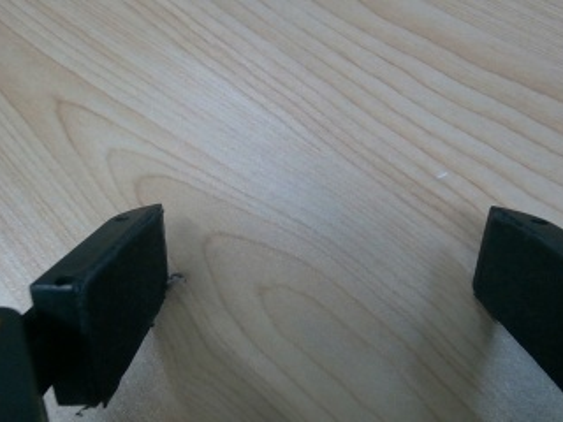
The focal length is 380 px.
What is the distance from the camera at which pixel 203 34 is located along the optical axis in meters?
0.147

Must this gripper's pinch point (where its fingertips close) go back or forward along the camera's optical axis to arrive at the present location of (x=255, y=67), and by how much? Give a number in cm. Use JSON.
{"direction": "forward", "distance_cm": 2.6}

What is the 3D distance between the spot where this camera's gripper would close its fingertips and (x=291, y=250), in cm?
1.0

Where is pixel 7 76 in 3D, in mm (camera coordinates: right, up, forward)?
(-99, 49, 137)

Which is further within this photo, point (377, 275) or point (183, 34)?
point (183, 34)

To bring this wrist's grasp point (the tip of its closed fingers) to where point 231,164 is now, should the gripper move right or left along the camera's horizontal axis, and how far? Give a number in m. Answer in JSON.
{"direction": "left", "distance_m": 0.025}

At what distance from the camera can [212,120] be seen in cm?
12.7

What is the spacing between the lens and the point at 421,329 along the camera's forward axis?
0.096 m

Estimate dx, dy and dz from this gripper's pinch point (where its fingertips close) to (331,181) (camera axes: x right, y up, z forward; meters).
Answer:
(0.006, 0.015, 0.004)

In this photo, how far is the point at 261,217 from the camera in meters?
0.111

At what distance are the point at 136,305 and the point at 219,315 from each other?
27 millimetres

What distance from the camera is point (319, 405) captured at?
8.9cm

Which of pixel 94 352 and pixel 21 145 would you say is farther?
pixel 21 145

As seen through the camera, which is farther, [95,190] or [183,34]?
[183,34]

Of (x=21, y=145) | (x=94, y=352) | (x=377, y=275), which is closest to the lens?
(x=94, y=352)

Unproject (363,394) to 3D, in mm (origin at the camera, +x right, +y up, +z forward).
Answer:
(19, -43, 90)

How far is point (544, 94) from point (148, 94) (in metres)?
0.138

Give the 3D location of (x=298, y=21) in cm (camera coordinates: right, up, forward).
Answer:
(0.7, 7.4, 14.9)

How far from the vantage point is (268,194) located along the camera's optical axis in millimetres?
114

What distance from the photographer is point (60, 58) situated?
0.141 metres

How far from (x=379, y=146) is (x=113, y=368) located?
0.095 metres

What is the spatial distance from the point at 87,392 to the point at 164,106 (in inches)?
3.71

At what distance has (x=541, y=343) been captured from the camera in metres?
0.070

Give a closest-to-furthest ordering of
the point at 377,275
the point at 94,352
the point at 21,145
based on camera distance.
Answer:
the point at 94,352 < the point at 377,275 < the point at 21,145

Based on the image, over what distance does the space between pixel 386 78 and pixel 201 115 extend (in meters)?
0.066

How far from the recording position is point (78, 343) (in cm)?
6.1

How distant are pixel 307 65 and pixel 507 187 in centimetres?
7.8
